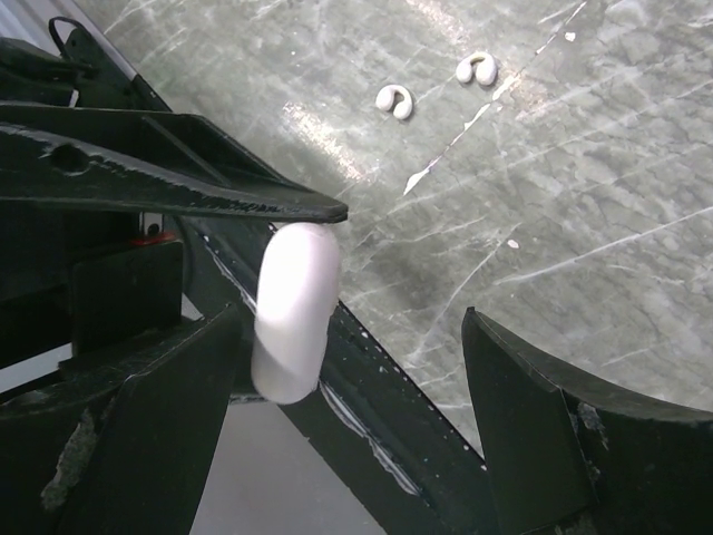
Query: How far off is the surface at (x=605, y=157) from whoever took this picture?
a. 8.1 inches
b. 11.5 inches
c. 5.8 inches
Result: b
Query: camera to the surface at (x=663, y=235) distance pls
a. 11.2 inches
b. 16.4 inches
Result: a
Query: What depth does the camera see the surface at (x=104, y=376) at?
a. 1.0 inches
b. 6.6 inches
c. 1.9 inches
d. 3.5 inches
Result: d
